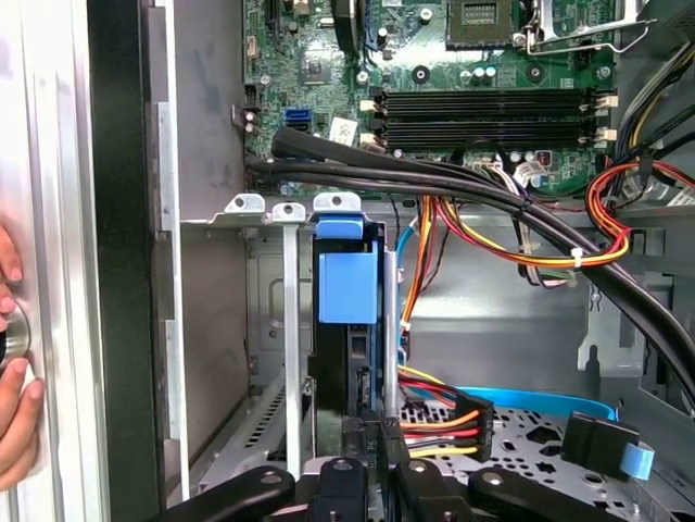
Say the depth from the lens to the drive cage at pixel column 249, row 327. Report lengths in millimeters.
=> 320 millimeters
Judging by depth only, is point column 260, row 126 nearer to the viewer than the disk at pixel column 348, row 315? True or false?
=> False
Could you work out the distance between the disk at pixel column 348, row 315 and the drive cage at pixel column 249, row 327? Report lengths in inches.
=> 7.0 inches
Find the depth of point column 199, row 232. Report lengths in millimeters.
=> 228 millimeters
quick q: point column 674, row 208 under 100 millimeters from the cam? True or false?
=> False
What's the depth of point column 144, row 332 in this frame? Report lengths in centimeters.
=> 14.8 centimeters
